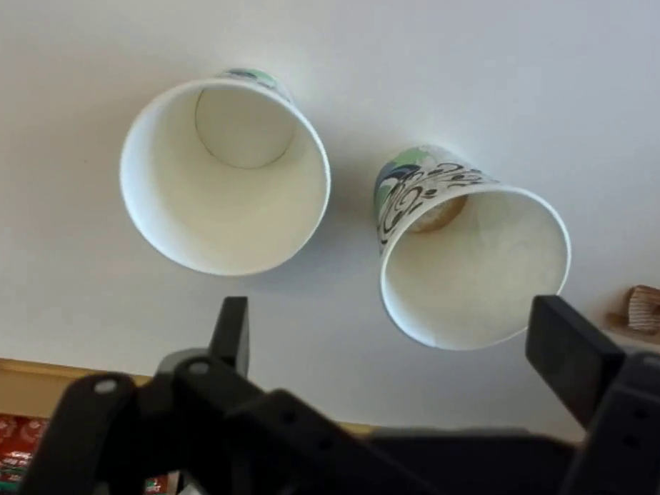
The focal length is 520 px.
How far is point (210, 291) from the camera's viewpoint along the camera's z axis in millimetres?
375

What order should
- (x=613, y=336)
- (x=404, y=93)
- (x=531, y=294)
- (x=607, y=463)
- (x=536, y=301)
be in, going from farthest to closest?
(x=613, y=336), (x=404, y=93), (x=531, y=294), (x=536, y=301), (x=607, y=463)

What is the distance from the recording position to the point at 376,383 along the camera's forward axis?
0.431 metres

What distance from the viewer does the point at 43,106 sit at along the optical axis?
0.999ft

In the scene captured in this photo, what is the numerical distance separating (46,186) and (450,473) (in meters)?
0.325

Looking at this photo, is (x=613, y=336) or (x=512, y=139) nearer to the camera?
(x=512, y=139)

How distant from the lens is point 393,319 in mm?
249

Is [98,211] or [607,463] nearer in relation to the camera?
[607,463]

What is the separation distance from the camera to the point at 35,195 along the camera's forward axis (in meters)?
0.331

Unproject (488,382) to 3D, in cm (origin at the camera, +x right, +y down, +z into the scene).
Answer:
(12.9, 11.0, 43.9)

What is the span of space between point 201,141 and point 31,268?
160 millimetres

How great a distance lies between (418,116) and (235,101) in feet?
0.366

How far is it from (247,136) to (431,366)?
23.5 cm

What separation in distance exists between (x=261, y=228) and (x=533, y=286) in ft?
0.446

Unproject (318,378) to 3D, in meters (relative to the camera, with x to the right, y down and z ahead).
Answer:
(-0.009, 0.106, 0.424)

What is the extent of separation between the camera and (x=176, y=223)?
0.250 metres

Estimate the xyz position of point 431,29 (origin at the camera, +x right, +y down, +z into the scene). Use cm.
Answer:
(5.7, -12.4, 30.2)

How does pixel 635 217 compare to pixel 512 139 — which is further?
pixel 635 217

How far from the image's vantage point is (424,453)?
0.093 metres

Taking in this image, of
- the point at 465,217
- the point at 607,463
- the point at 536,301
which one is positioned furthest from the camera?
the point at 465,217

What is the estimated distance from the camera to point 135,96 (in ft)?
1.005

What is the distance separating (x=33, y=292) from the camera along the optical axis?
36.6 cm
